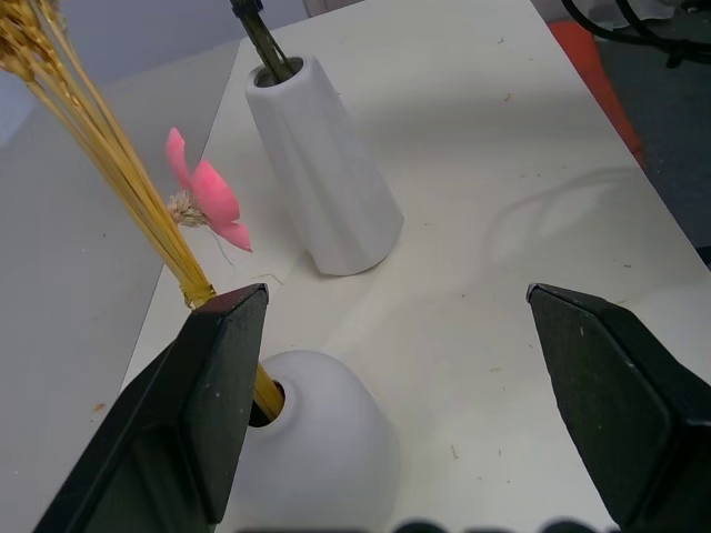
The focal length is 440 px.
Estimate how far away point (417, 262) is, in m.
0.304
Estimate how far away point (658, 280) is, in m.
0.246
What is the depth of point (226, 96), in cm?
54.9
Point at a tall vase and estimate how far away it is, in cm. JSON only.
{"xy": [347, 215], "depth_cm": 28.4}
